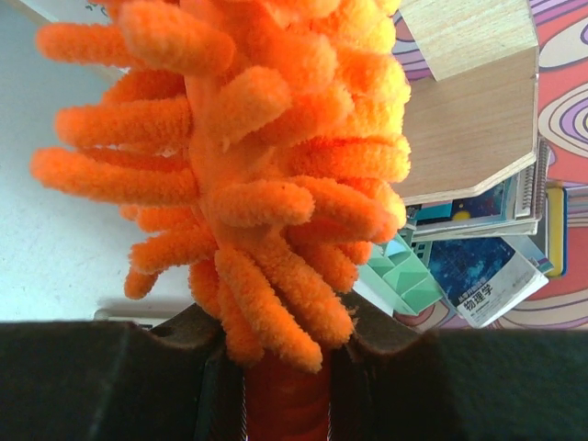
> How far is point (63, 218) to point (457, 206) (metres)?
0.623
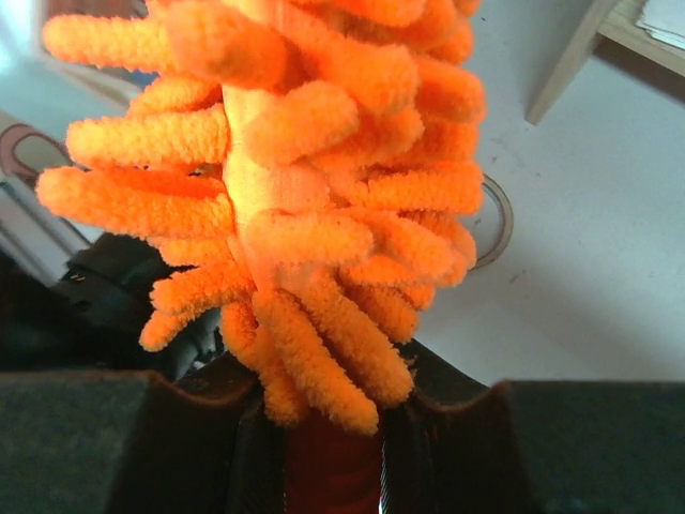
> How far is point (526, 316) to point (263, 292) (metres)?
0.314
